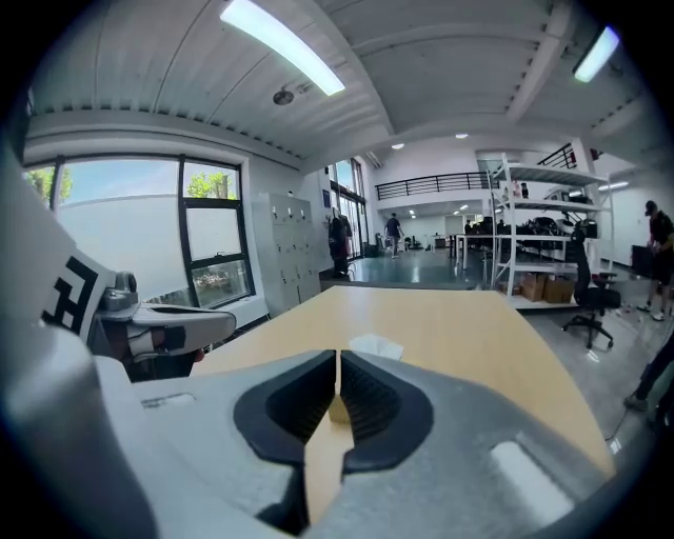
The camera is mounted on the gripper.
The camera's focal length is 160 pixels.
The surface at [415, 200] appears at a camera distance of fourteen feet.
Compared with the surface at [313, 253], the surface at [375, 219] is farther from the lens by seven feet.
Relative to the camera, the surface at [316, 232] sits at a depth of eleven feet.
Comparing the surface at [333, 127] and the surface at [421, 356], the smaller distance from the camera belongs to the surface at [421, 356].
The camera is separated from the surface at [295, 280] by eight feet.
